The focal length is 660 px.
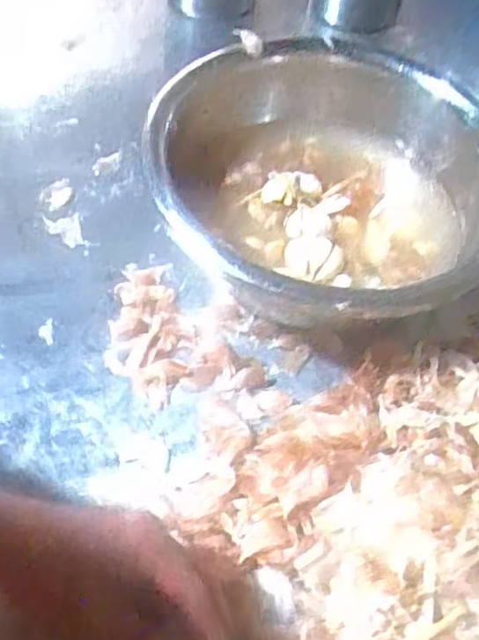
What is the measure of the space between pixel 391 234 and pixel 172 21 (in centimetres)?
48.6

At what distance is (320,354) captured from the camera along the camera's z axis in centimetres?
53.4

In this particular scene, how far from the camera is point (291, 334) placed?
0.539 metres

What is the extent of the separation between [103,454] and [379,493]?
194 mm

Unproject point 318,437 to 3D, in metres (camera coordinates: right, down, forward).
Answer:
(0.055, 0.082, 0.462)

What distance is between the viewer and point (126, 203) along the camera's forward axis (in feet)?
2.024

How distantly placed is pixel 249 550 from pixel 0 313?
277 millimetres

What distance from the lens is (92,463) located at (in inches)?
18.44

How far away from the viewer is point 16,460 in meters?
0.461

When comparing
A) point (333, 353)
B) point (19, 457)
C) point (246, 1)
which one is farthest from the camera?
point (246, 1)

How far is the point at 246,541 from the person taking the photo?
1.377ft

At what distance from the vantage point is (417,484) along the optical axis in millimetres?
413

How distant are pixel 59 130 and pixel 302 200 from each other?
0.274m

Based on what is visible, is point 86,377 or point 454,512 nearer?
point 454,512

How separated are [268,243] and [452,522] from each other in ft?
0.855

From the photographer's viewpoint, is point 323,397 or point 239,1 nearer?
point 323,397

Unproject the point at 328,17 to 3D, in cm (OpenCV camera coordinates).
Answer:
(10.4, -35.3, 80.3)

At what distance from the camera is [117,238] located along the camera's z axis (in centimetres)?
59.0

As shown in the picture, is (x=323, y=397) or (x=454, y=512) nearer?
(x=454, y=512)

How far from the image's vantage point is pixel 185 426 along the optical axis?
485 mm

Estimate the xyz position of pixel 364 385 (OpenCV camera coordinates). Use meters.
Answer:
(0.093, 0.049, 0.497)

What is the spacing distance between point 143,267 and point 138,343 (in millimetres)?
80

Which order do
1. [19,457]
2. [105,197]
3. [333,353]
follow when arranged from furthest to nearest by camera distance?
[105,197] → [333,353] → [19,457]
